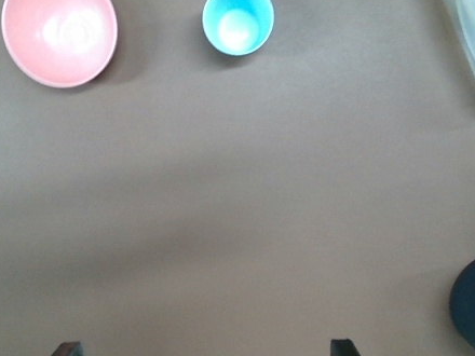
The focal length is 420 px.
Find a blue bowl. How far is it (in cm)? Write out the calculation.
Location: (238, 11)
Opposite edges: (202, 18), (273, 18)
Span in the image = 273 − 202 = 71 px
Real span ≈ 8.4 cm
Depth = focal length × real span ÷ span in the image = 420 × 8.4 ÷ 71 = 49.7 cm
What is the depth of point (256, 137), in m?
0.559
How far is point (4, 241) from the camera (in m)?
0.595
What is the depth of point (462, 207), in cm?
57.6
